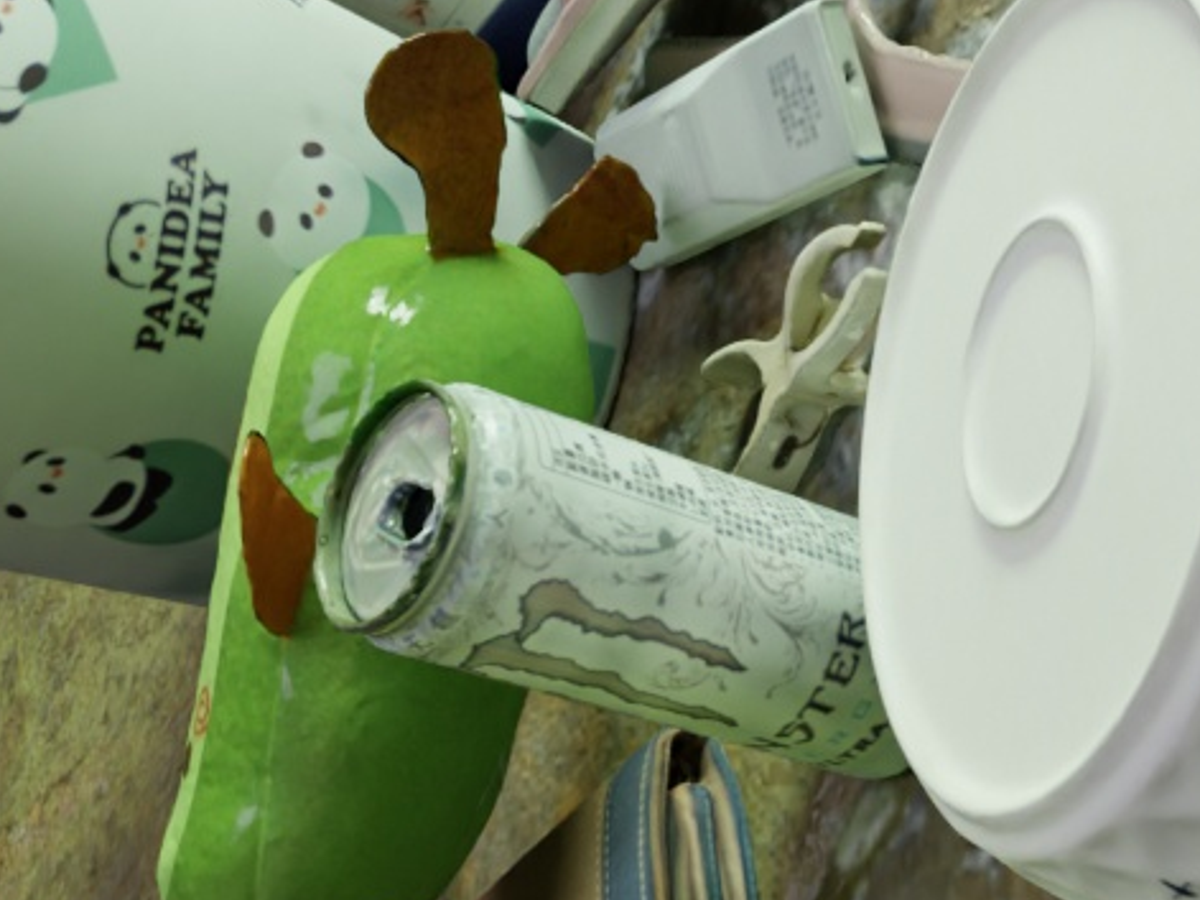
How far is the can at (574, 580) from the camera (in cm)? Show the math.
Opposite edges: (325, 501), (871, 648)
True span ~ 12.6 cm
Span in pixels = sqrt((871 - 325)**2 + (648 - 501)**2) = 565 px
Focal length ~ 2340 px
Depth = focal length * true span / span in pixels = 2340 * 12.6 / 565 = 52.2 cm
